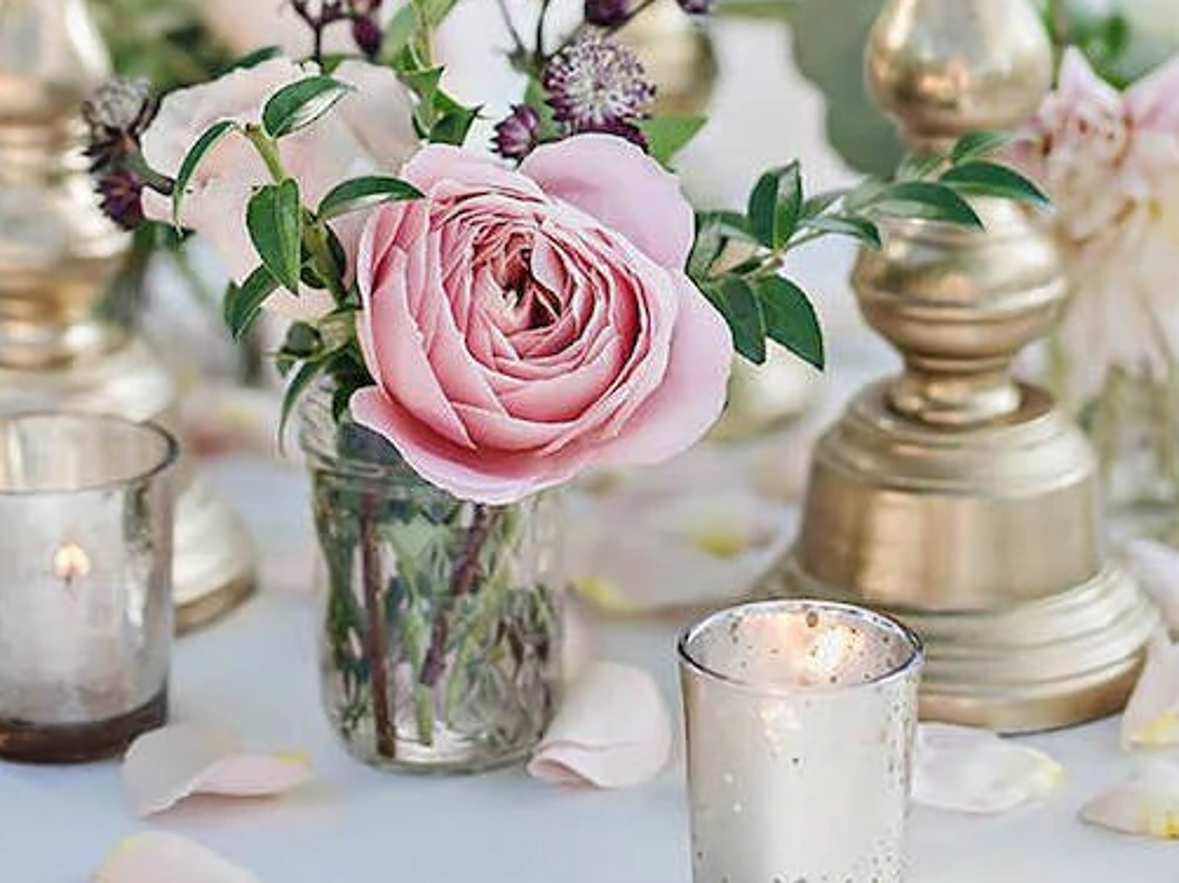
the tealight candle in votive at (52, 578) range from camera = 117.9 cm.
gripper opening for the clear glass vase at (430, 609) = 6.1 cm.
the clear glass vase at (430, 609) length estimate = 9.7 cm.
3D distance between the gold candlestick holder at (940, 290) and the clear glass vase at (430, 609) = 15.2 cm.
